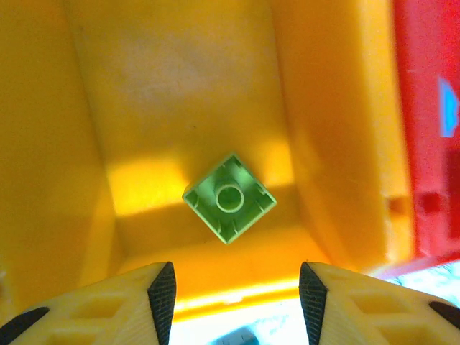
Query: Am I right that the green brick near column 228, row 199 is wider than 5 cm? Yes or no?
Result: No
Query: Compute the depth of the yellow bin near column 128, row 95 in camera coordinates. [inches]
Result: 5 in
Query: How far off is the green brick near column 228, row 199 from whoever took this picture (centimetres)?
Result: 13 cm
